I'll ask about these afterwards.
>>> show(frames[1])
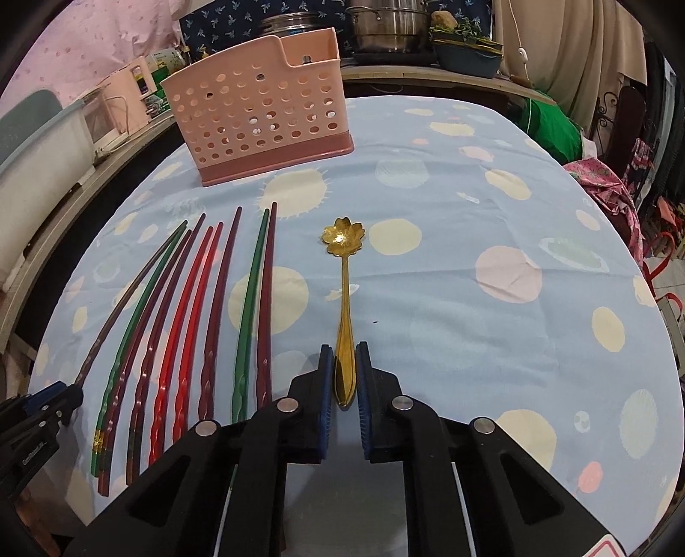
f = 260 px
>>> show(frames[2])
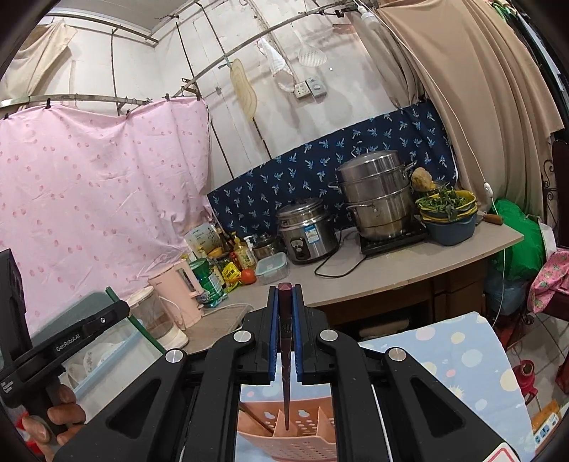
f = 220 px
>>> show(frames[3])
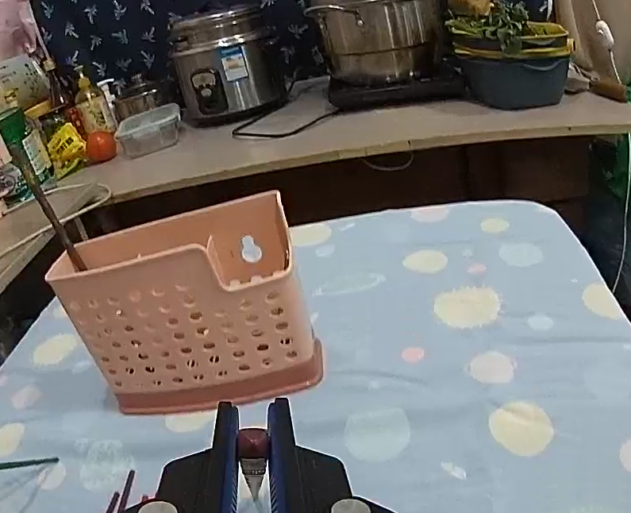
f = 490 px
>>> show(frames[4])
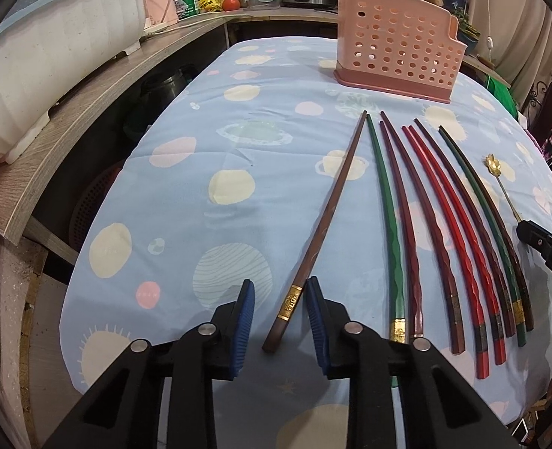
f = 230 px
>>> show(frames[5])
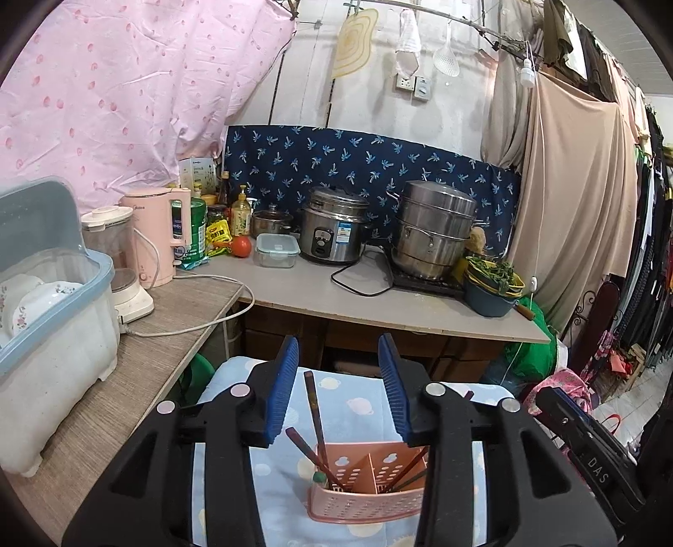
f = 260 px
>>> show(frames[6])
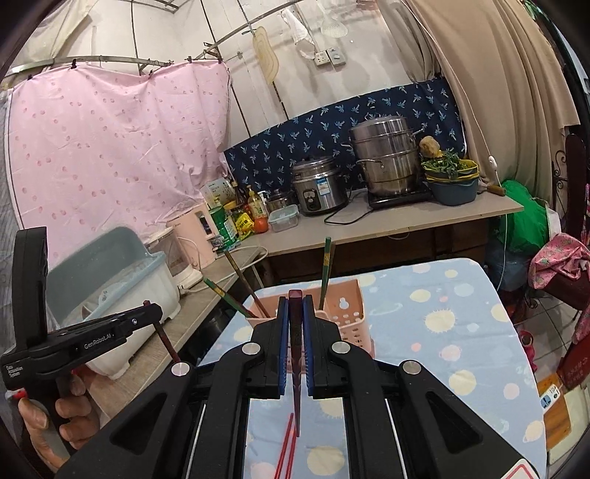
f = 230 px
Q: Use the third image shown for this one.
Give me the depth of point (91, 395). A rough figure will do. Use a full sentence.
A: The picture puts point (91, 395) at a depth of 0.43 meters.
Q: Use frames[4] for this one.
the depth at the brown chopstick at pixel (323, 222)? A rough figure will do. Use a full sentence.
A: The distance between the camera and the brown chopstick at pixel (323, 222) comes out to 0.15 meters.
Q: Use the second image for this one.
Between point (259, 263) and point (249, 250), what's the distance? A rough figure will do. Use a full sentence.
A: The distance separating point (259, 263) and point (249, 250) is roughly 0.17 meters.
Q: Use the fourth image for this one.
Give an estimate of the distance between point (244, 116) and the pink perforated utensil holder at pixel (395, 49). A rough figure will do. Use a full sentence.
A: Between point (244, 116) and the pink perforated utensil holder at pixel (395, 49), the distance is 0.21 meters.
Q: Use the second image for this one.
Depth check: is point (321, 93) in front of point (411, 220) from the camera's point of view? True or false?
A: false
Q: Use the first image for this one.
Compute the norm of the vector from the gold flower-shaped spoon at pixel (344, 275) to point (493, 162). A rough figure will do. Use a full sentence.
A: The distance of the gold flower-shaped spoon at pixel (344, 275) from point (493, 162) is about 0.21 meters.
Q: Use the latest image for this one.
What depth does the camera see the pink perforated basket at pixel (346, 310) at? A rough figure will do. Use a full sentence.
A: The distance between the camera and the pink perforated basket at pixel (346, 310) comes out to 0.37 meters.
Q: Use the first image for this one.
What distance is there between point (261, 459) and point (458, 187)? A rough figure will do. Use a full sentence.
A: Between point (261, 459) and point (458, 187), the distance is 0.22 meters.
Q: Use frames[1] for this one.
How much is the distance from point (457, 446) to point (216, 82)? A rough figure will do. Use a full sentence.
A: A string stretched from point (457, 446) to point (216, 82) would measure 0.31 meters.
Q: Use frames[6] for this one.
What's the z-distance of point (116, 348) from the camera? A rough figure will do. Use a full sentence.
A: Relative to the camera, point (116, 348) sits at a depth of 0.39 meters.
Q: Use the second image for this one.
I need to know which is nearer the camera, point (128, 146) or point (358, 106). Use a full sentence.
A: Depth-wise, of point (128, 146) and point (358, 106), the nearer is point (128, 146).
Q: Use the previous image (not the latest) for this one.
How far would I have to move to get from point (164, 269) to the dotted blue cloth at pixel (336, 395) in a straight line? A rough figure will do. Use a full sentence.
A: Measured in 3D, the distance from point (164, 269) to the dotted blue cloth at pixel (336, 395) is 0.53 meters.
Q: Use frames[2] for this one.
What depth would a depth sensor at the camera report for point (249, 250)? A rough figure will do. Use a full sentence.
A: The camera is separated from point (249, 250) by 1.20 meters.
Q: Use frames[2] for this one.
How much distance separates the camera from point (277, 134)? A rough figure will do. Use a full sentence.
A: The distance between the lens and point (277, 134) is 1.21 meters.
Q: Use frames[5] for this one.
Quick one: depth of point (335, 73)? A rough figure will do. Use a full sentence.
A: The depth of point (335, 73) is 0.84 meters.
